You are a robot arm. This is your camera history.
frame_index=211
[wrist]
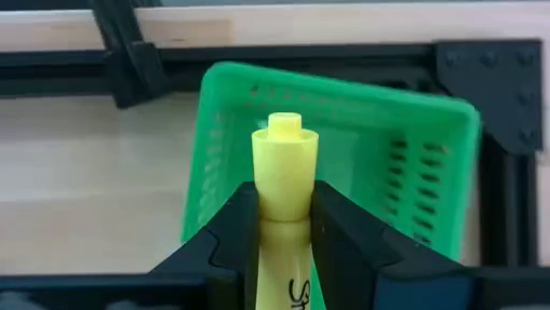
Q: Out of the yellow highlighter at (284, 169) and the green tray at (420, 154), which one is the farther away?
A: the green tray
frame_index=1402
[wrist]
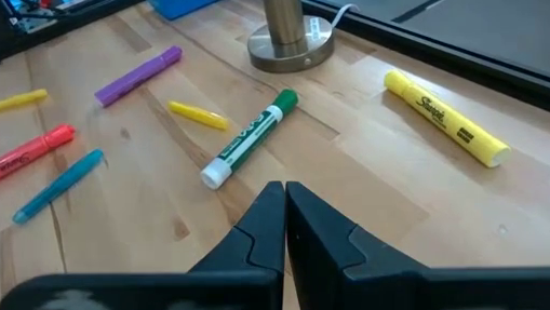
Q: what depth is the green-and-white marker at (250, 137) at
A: 29.2 cm
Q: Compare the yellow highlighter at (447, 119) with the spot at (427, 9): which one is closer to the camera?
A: the yellow highlighter at (447, 119)
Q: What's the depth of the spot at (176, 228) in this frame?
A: 25.8 cm
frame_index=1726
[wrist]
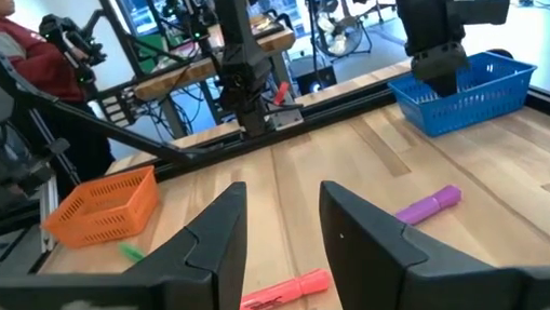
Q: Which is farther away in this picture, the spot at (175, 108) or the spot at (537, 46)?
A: the spot at (537, 46)
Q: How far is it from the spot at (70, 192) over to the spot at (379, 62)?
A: 301.6 cm
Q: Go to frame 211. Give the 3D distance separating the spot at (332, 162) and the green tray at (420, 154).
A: 4.2 cm
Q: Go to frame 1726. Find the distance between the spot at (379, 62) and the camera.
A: 318.3 cm
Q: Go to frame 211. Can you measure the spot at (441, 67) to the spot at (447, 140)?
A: 4.6 cm
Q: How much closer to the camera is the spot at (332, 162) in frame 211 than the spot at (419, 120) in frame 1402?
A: 11.5 cm
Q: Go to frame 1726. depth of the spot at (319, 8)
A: 376.1 cm
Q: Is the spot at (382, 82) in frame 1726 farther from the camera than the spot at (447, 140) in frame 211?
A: yes
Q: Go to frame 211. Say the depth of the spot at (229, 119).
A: 17.0 cm
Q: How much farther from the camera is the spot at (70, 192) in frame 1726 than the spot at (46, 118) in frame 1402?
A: 22.6 cm
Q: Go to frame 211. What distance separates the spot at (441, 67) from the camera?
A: 17.5 cm
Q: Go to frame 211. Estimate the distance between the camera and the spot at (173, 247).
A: 18.7 cm
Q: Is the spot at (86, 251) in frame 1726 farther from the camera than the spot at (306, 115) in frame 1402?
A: yes
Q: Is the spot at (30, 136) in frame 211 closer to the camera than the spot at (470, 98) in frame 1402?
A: yes
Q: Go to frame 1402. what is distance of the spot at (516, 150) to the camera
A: 26.1 cm
